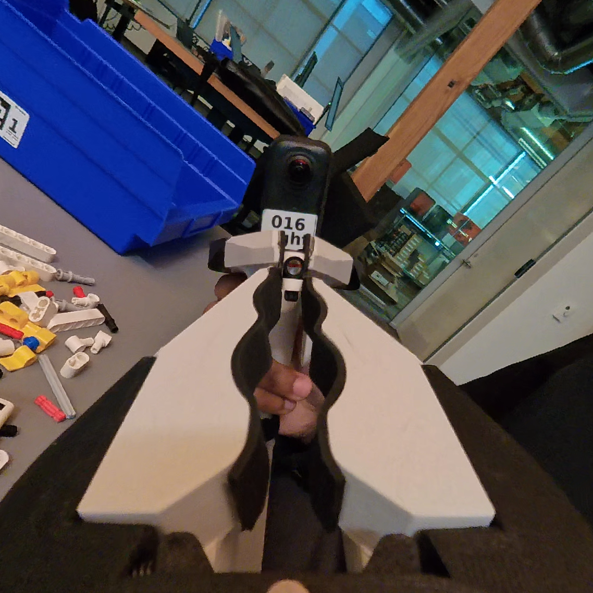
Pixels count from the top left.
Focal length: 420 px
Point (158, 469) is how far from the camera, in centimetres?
6.9 cm.
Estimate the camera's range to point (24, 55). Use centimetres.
30.7 cm.
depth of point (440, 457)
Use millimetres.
71 mm.
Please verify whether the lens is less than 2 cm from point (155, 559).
Nope.
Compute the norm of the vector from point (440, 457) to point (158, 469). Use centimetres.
4.8 cm.
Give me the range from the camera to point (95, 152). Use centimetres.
32.0 cm.
